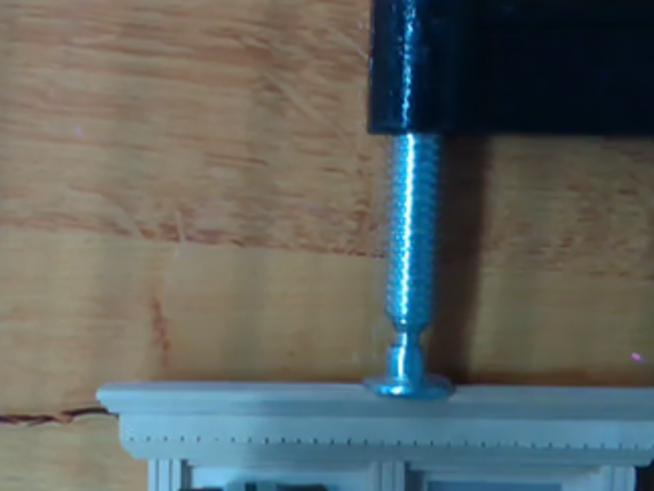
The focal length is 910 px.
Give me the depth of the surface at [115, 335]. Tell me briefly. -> The range from the camera to the surface at [115, 335] is 26.6 cm.
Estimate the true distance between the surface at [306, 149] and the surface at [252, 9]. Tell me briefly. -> distance from the surface at [306, 149] to the surface at [252, 9] is roughly 4.3 cm
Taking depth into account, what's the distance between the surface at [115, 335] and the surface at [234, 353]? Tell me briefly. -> Straight-line distance, the surface at [115, 335] to the surface at [234, 353]: 3.6 cm.
